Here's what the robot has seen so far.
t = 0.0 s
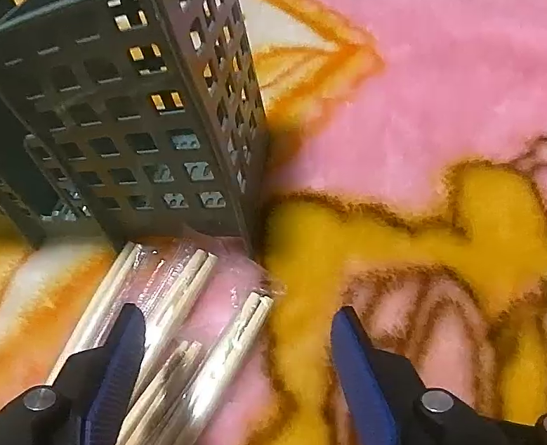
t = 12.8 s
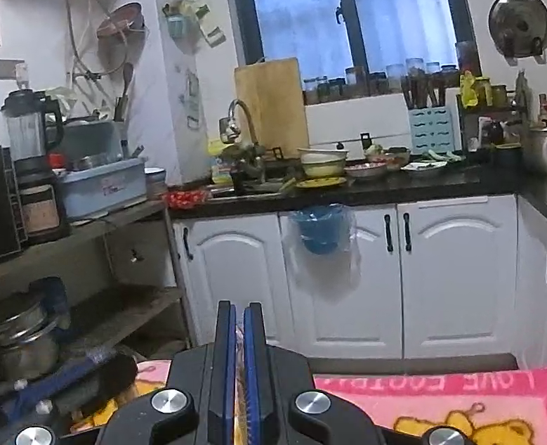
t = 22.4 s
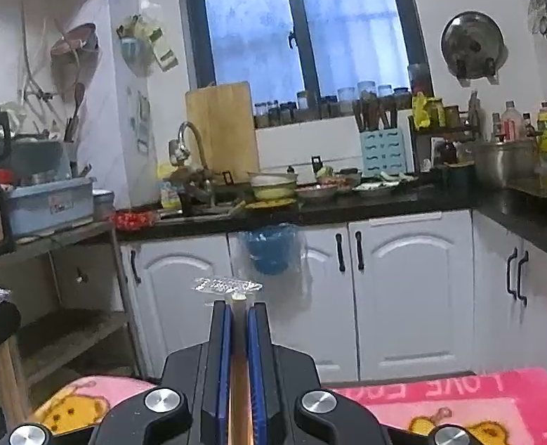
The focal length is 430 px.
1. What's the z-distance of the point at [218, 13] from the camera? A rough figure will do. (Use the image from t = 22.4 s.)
It's 81 in away.
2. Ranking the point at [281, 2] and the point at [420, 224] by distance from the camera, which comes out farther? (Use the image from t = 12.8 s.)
The point at [281, 2].
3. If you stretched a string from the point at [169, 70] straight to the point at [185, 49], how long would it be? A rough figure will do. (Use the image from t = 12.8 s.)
approx 8 in
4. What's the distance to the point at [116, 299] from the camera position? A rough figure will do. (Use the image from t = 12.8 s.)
63 in, roughly.
